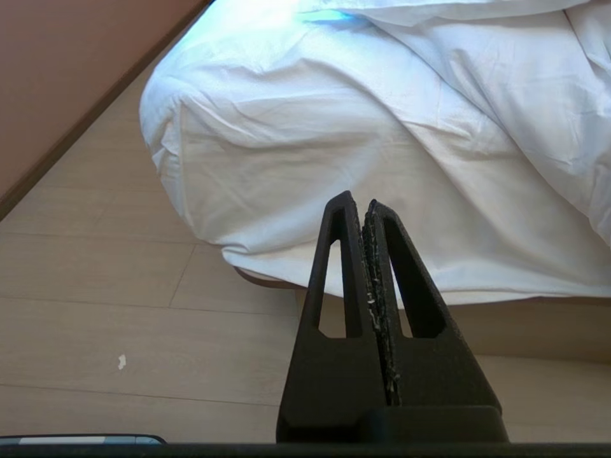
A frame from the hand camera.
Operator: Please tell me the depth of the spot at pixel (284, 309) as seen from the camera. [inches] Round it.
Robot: ~35 in
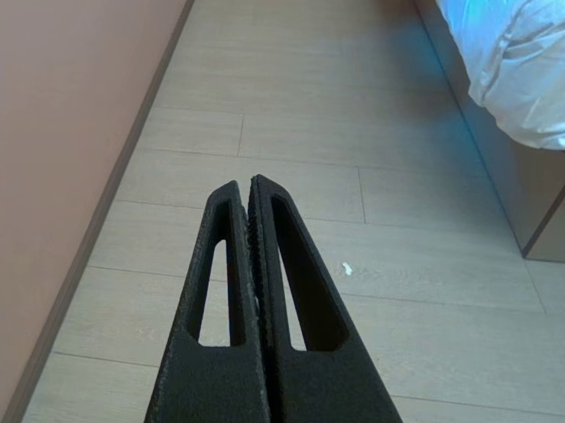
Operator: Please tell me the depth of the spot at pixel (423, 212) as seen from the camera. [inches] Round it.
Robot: ~45 in
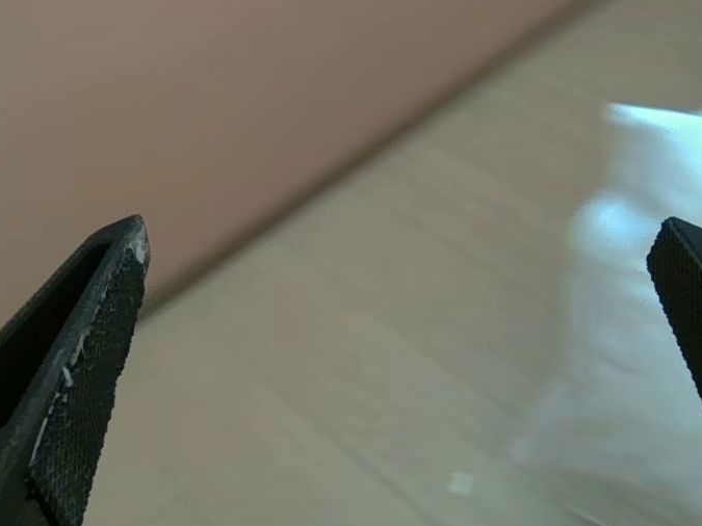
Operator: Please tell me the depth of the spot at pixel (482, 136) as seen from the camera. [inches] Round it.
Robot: ~53 in
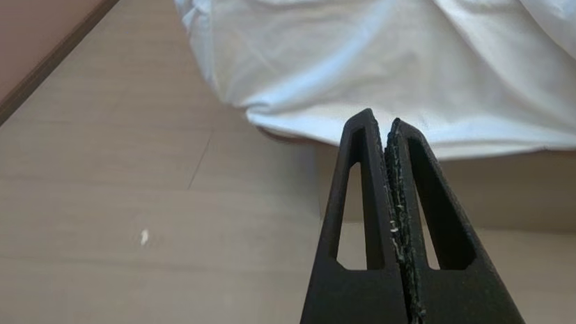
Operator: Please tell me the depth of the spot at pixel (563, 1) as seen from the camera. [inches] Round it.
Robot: ~18 in
